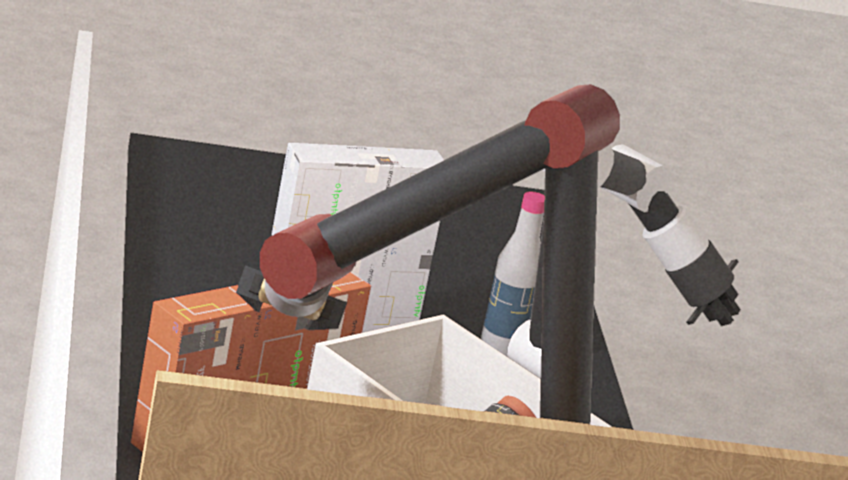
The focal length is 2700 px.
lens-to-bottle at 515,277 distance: 3.48 m
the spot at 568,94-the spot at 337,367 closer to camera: the spot at 568,94
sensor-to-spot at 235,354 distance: 3.13 m
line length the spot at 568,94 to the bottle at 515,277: 0.83 m
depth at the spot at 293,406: 2.50 m
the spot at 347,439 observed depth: 2.52 m
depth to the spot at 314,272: 2.65 m
